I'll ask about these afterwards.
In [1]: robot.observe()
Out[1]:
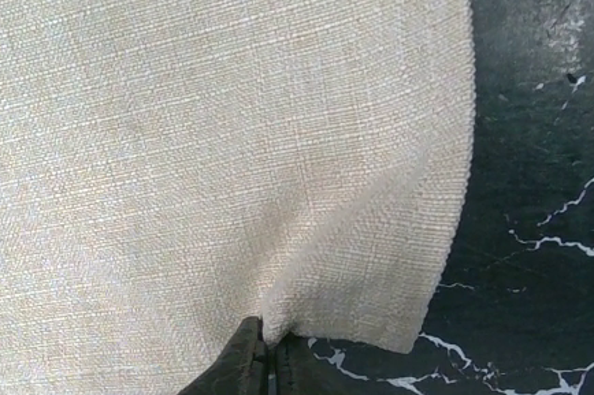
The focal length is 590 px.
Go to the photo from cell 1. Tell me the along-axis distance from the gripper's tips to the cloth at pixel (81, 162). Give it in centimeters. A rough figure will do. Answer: About 4 centimetres
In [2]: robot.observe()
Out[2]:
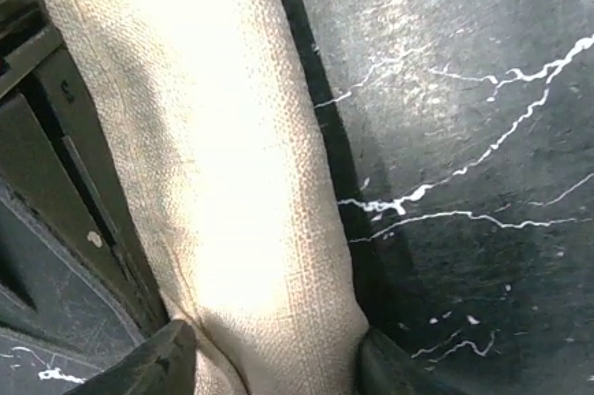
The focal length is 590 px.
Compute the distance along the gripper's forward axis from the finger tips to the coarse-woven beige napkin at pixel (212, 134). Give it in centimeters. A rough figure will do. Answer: About 3 centimetres
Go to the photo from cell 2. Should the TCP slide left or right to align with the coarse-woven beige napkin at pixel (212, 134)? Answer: Left
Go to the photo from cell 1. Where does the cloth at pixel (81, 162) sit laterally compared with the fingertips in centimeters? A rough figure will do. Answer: 5 centimetres left
